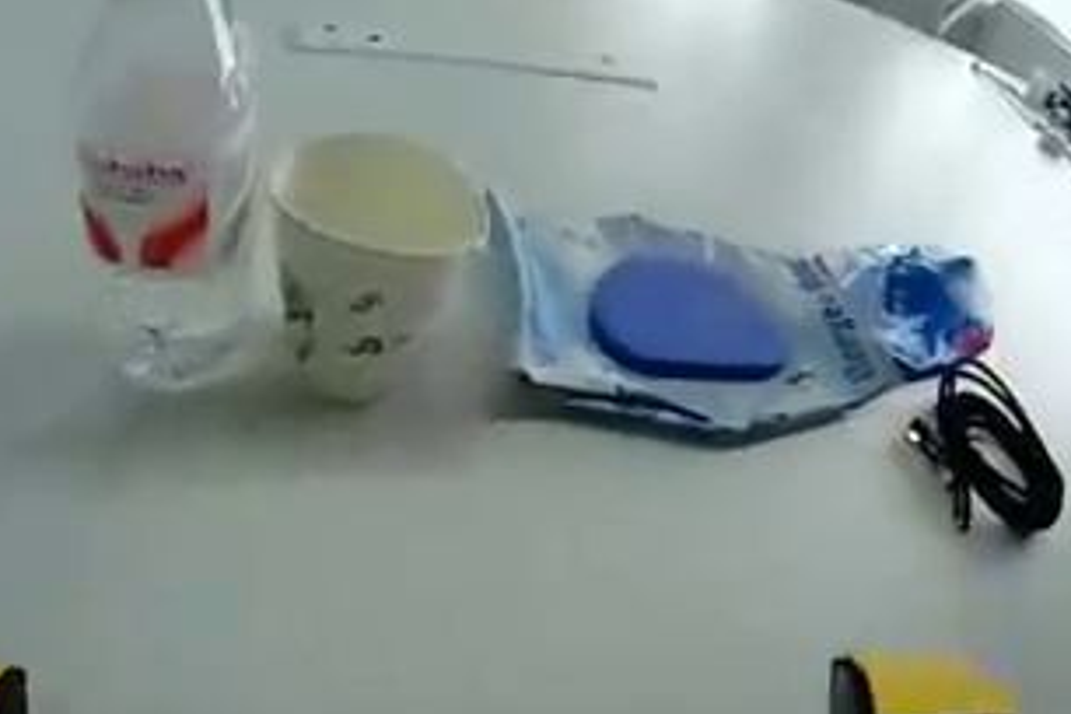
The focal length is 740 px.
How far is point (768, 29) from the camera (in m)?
0.793
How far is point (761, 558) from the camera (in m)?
0.264
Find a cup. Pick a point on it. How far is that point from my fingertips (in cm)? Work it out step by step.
Where the fingertips would meet: pixel (414, 634), depth ≈ 12.4 cm
Cup: pixel (379, 218), depth ≈ 25.9 cm
Ahead = object depth − fingertip depth = 25.9 − 12.4 = 13.5 cm
Right of the fingertips ≈ -1.5 cm
Down from the fingertips ≈ -9.7 cm
Total distance = √(ahead² + right² + down²) = √(13.5² + (-1.5)² + (-9.7)²) = 16.7 cm
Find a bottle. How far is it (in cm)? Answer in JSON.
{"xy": [169, 155], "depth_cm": 19.3}
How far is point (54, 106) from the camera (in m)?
0.393
